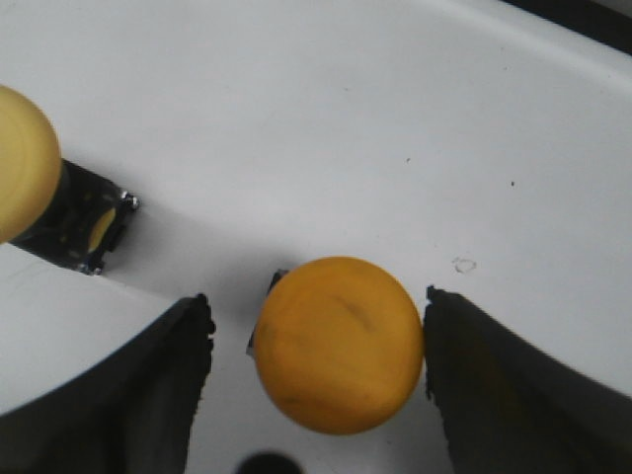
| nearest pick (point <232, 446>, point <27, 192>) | point <27, 192> |
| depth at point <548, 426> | 6.9 cm |
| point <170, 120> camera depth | 18.7 cm |
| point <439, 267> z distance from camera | 18.9 cm |
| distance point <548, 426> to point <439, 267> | 12.2 cm |
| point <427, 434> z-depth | 17.7 cm |
